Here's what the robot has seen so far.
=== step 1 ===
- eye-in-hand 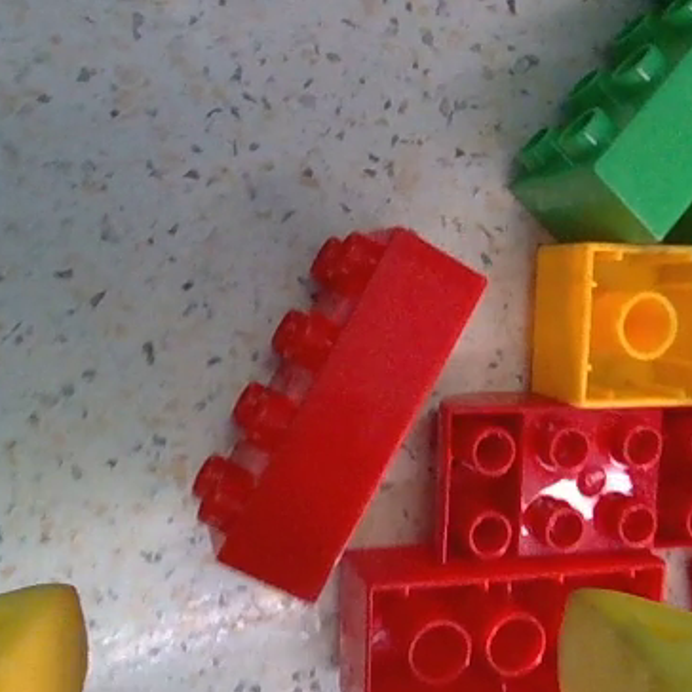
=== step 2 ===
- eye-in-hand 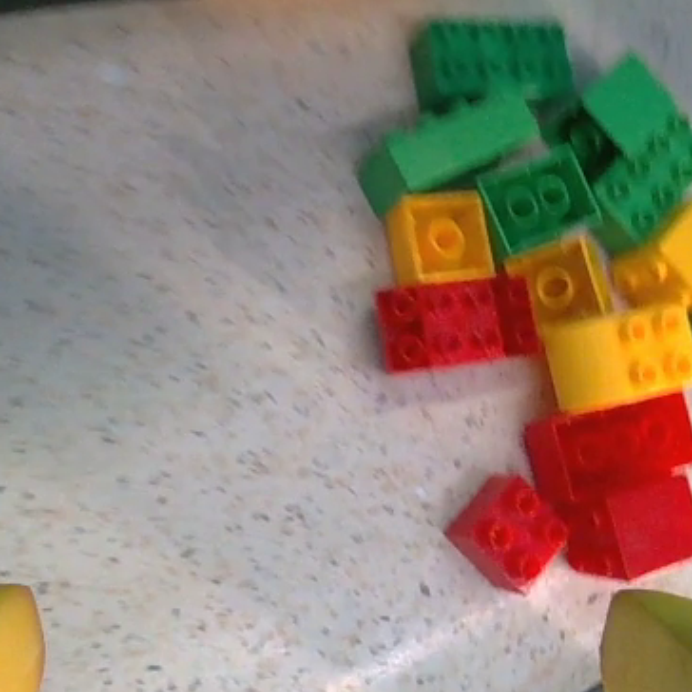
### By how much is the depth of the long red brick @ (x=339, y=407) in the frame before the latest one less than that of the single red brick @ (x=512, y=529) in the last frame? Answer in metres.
0.142 m.

